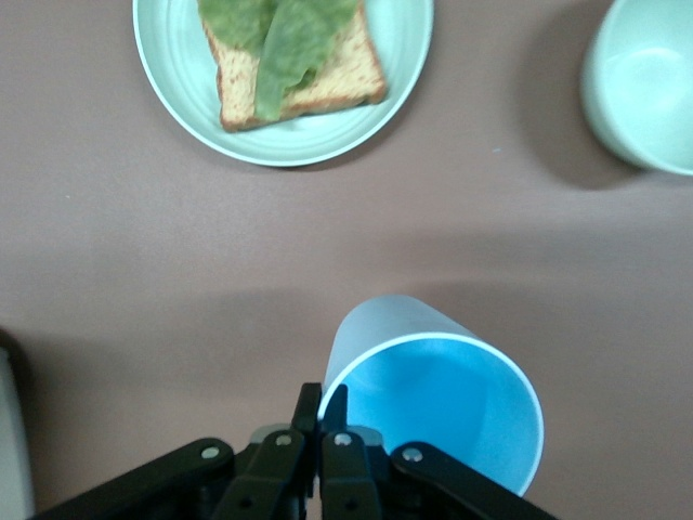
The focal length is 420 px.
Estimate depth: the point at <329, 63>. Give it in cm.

28.2 centimetres

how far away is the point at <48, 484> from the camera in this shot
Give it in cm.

34.0 centimetres

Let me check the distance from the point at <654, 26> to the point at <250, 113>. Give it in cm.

28.0 centimetres

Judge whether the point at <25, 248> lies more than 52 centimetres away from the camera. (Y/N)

N

